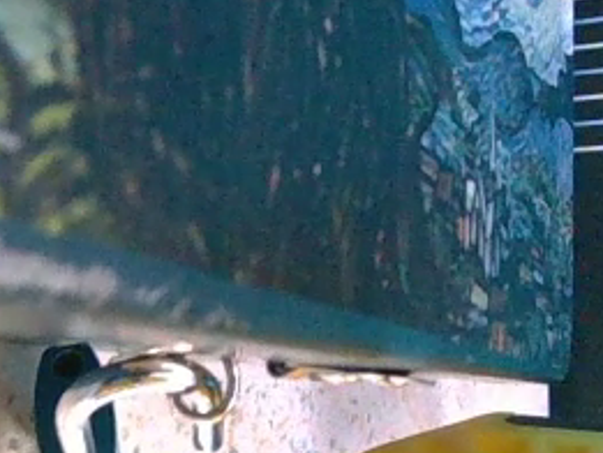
(1) Not the pixel distance, the real one: how far is the surface at 440,382 from the surface at 585,449? Measure in cm. Return JSON.
Solution: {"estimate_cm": 20.3}
(2) Not the pixel distance, the real one: how far is the surface at 197,449 from the surface at 484,246? Measure in cm. Return JSON.
Solution: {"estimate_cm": 9.5}
(3) Not the pixel distance, the real one: how far is the surface at 384,63 from the surface at 47,396? Measure in cm. Return JSON.
Solution: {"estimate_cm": 7.5}
(4) distance camera the surface at 440,382
Measure in cm. Return JSON.
Solution: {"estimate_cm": 36.7}
(5) How much farther from the camera is the surface at 511,444 than the surface at 384,63? Measure in cm. Return JSON.
Solution: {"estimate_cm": 7.4}
(6) What is the depth value of the surface at 47,396? Measure in cm. Return JSON.
Solution: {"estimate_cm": 13.3}
(7) camera to the surface at 484,246 distance pls
Measure in cm. Return JSON.
Solution: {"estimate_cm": 12.0}
(8) What's the depth to the surface at 585,449? Measure in cm. Return JSON.
Solution: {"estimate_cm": 16.5}
